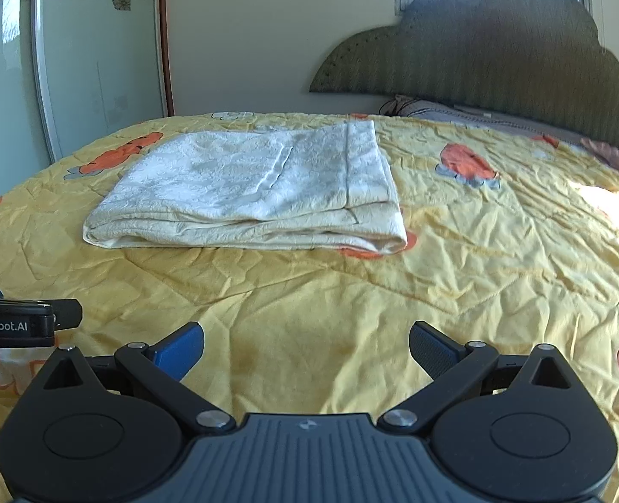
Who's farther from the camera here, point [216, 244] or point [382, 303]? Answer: Point [216, 244].
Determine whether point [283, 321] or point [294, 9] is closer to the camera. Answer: Point [283, 321].
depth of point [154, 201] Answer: 23.1 cm.
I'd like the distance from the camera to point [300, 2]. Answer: 112.4 cm.
